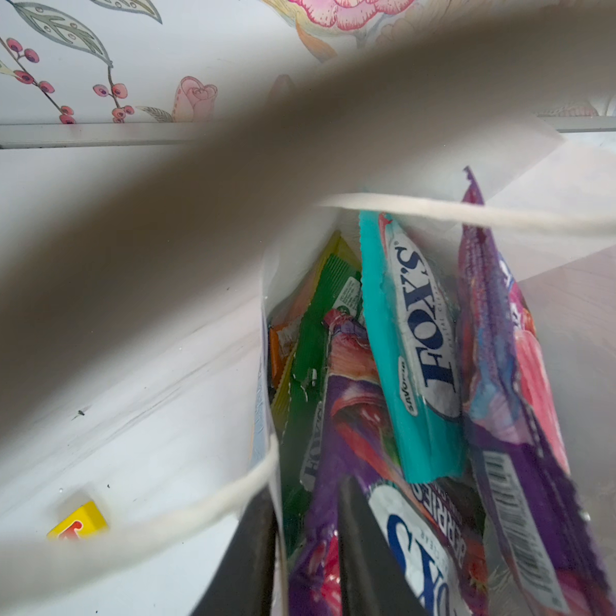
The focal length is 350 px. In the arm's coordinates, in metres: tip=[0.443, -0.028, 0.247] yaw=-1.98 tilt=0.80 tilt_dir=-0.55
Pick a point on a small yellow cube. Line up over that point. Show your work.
Small yellow cube: pixel (80, 520)
Spot straight below the gripper: (295, 483)
Gap right in the image ≈ -0.145 m
Gap up in the image ≈ -0.046 m
Image right, in the arm's axes = (cos(yaw), sin(yaw)) = (cos(-1.98), sin(-1.98)) = (-0.398, -0.917)
Image up, in the arm's axes = (-sin(yaw), cos(yaw)) = (0.917, -0.398)
Move = gap right · image right + gap up · image up = -0.145 · (-0.398, -0.917) + (-0.046) · (0.917, -0.398) = (0.016, 0.151) m
Goal = tip + move = (0.443, -0.028) + (0.016, 0.151) = (0.459, 0.123) m
Distance to move = √(0.016² + 0.151²) = 0.152 m
Lined up before moving (within 0.02 m)? 0.152 ≥ 0.02, so no
